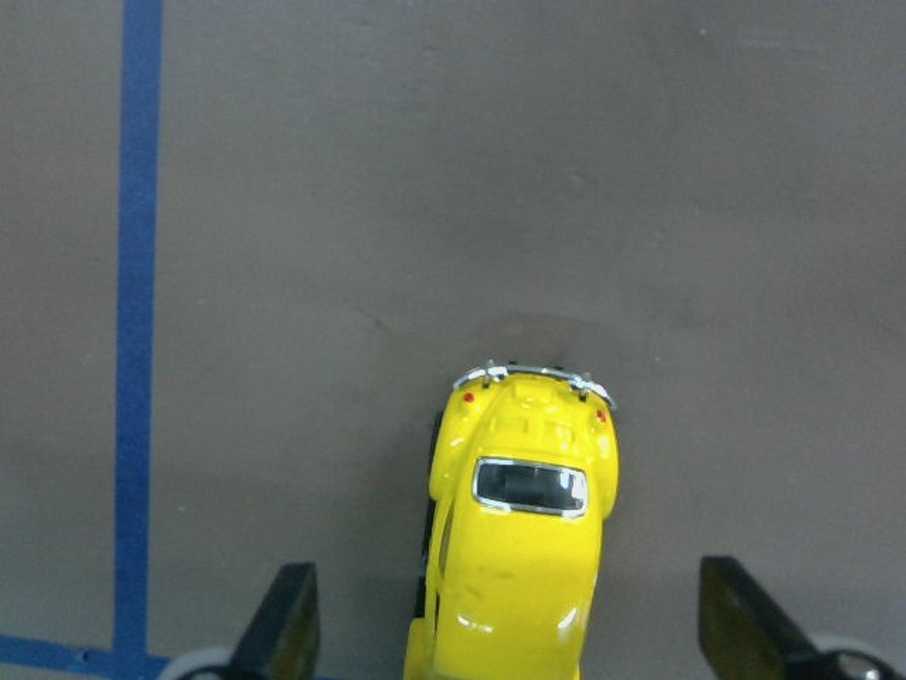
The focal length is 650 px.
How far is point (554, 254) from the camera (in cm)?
17.1
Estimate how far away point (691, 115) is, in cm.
16.3
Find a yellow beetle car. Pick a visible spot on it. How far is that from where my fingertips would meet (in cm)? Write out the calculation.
Where the fingertips would meet: at (505, 581), depth: about 16.0 cm
Yellow beetle car: at (527, 459), depth: about 15.2 cm
Ahead = object depth - fingertip depth = 15.2 - 16.0 = -0.8 cm
Right of the fingertips: about 0.4 cm
Down from the fingertips: about -3.1 cm
Distance = sqrt(ahead^2 + right^2 + down^2) = sqrt((-0.8)^2 + 0.4^2 + (-3.1)^2) = 3.2 cm
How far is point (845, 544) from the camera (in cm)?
18.2
